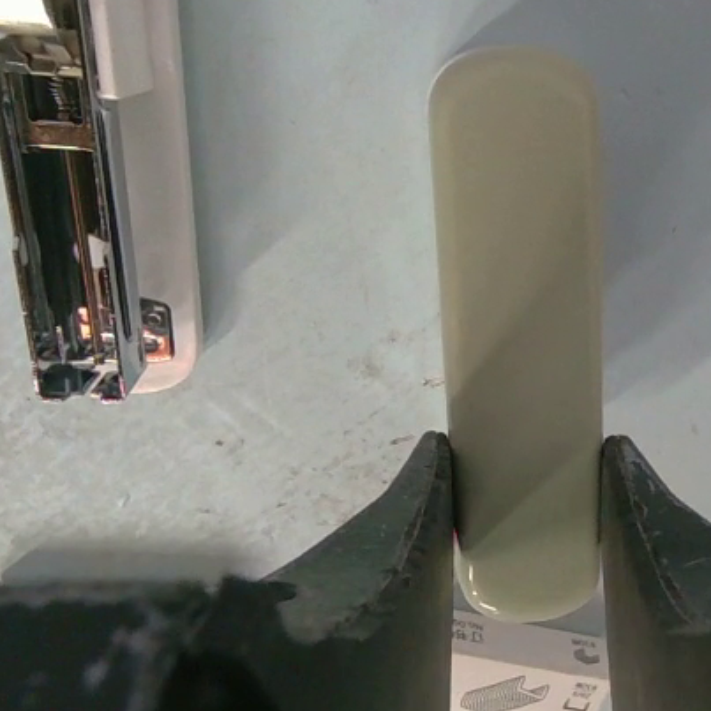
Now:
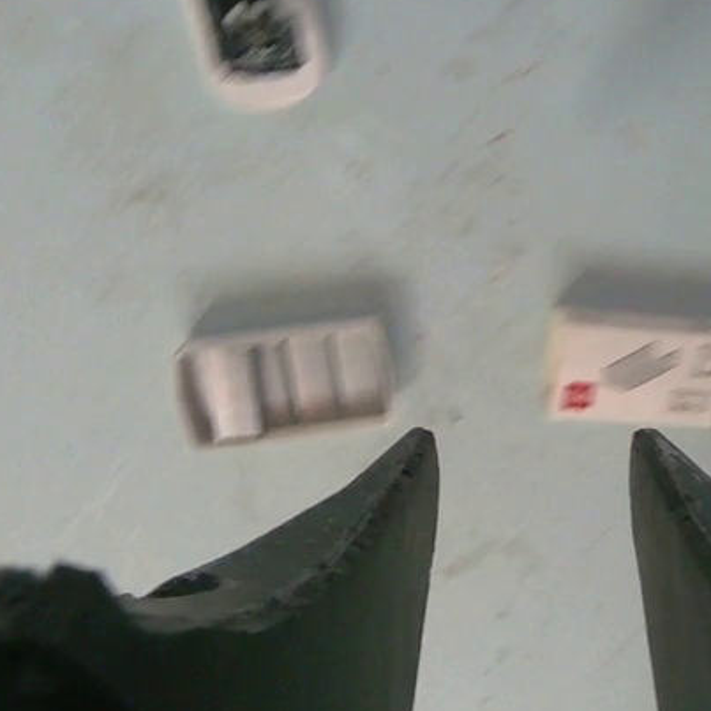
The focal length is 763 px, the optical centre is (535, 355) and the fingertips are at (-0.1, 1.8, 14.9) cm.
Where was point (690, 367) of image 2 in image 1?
[557, 702]
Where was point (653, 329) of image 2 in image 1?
[525, 664]
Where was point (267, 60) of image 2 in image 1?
[105, 375]
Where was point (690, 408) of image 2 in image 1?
out of view
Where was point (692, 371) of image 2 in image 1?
[559, 705]
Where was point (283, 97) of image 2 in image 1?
[139, 389]
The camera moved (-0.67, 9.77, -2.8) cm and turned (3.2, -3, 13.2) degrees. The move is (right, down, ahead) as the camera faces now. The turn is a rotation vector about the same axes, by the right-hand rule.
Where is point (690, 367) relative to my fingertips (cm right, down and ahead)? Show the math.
In image 1: (557, 702)
Lens distortion: small
Corrected for the turn = (557, 702) rotated by (-3.2, 3, -13.2) degrees = (684, 737)
Parallax in y = 737 − 367 = 370 px
Pixels from centre = 737 − 355 = 382 px
Depth = (focal length × move down − pixels from centre × move ahead) / parallax = (763 × 9.77 − 382 × (-2.8)) / 370 = (7454.51 − (-1069.6)) / 370 = 8524.11 / 370 = 23.0 cm
Right of the camera = (x − centre x) × depth / focal length = (690 − 535) × 23.0 / 763 = 4.7 cm
Down from the camera = (y − centre y) × depth / focal length = (367 − 355) × 23.0 / 763 = 0.4 cm
From the fingertips = (right, down, depth) − fingertips = (4.7, 0.4, 23.0) − (-0.1, 1.8, 14.9) = (4.8, -1.4, 8.1) cm
Would the fingertips close on that exact spot? no
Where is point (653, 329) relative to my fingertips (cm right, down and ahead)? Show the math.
In image 1: (525, 664)
Lens distortion: small
Corrected for the turn = (525, 664) rotated by (-3.2, 3, -13.2) degrees = (643, 705)
Parallax in y = 705 − 329 = 376 px
Pixels from centre = 705 − 355 = 350 px
Depth = (focal length × move down − pixels from centre × move ahead) / parallax = (763 × 9.77 − 350 × (-2.8)) / 376 = (7454.51 − (-980)) / 376 = 8434.51 / 376 = 22.4 cm
Right of the camera = (x − centre x) × depth / focal length = (653 − 535) × 22.4 / 763 = 3.5 cm
Down from the camera = (y − centre y) × depth / focal length = (329 − 355) × 22.4 / 763 = -0.8 cm
From the fingertips = (right, down, depth) − fingertips = (3.5, -0.8, 22.4) − (-0.1, 1.8, 14.9) = (3.6, -2.6, 7.5) cm
Would the fingertips close on that exact spot? no
